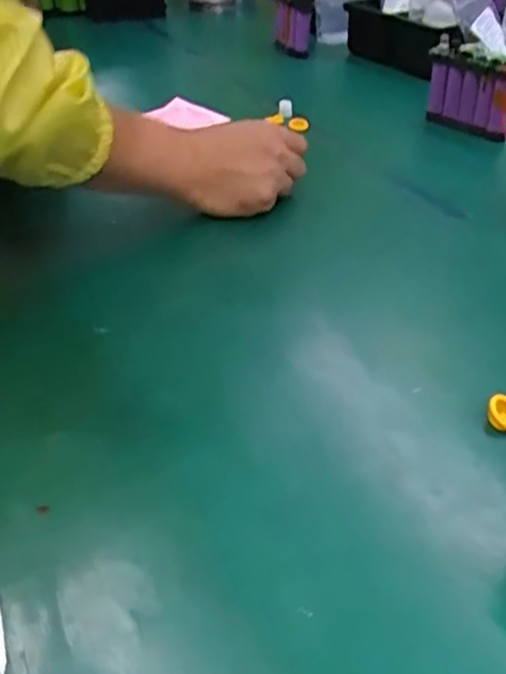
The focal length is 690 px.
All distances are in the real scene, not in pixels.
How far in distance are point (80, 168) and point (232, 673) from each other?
13.92 inches

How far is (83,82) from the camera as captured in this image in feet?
1.55

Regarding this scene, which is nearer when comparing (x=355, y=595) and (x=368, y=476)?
(x=355, y=595)

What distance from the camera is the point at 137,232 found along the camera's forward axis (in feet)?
2.00

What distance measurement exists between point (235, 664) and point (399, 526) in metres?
0.11

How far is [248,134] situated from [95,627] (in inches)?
16.54

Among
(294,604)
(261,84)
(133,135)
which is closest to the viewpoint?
(294,604)

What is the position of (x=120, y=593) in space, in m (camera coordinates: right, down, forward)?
(-0.059, 0.115, 0.314)

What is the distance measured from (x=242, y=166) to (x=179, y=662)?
40.4 cm

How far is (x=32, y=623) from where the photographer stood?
0.987 ft

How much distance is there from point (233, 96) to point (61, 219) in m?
0.71

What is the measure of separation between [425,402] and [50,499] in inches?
8.92

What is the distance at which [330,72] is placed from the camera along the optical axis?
112.0 cm

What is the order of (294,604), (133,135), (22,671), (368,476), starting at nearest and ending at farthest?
(22,671), (294,604), (368,476), (133,135)

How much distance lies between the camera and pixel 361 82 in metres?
1.09

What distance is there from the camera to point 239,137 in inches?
23.08

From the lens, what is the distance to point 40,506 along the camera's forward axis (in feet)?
1.18

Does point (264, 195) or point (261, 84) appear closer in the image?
point (264, 195)

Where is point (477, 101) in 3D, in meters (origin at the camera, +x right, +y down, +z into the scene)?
(0.264, -0.277, 0.792)

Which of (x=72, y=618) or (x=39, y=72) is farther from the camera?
(x=39, y=72)

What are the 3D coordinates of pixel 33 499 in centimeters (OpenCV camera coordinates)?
(-11.4, 8.5, 36.6)

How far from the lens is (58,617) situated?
0.30 meters

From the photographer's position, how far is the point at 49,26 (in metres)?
1.20
